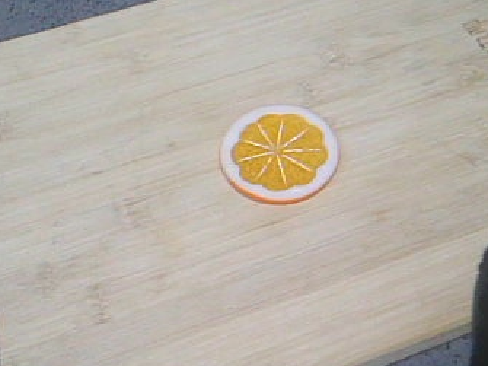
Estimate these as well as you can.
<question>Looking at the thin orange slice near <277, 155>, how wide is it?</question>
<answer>5.6 cm</answer>
